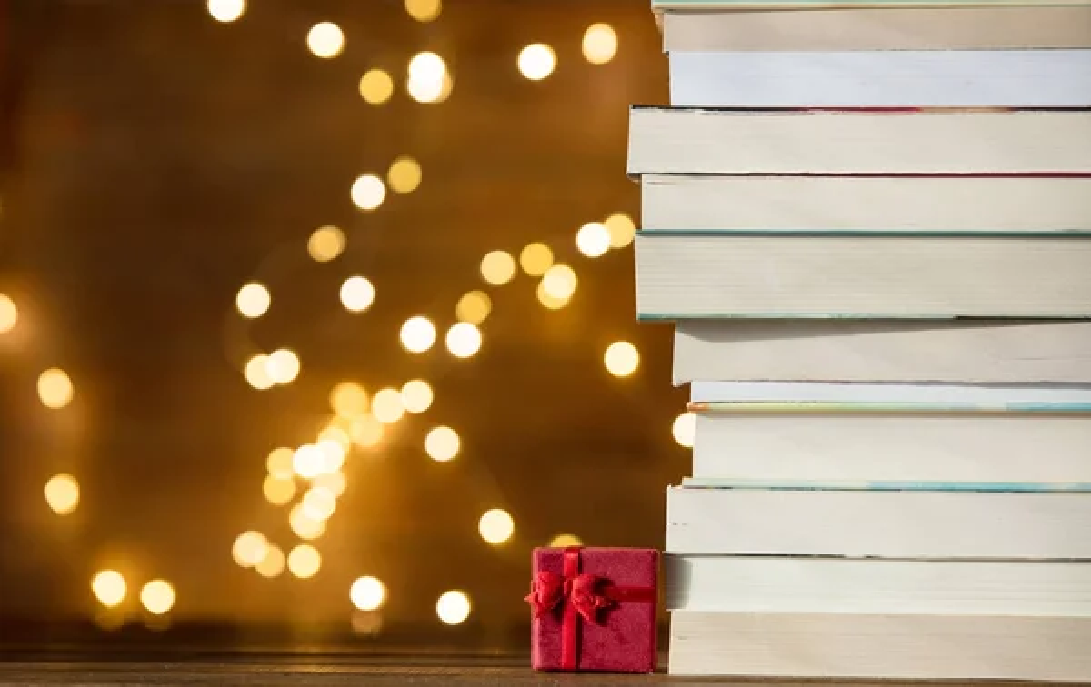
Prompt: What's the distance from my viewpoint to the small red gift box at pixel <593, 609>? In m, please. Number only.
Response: 0.87

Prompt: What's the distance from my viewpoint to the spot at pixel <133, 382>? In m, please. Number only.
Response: 1.03

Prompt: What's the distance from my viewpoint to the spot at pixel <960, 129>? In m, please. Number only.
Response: 0.87

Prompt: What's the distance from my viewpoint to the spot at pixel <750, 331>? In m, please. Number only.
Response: 0.87

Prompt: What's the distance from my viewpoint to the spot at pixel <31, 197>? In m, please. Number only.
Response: 1.04

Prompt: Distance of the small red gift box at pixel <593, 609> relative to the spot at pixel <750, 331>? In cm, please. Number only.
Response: 13

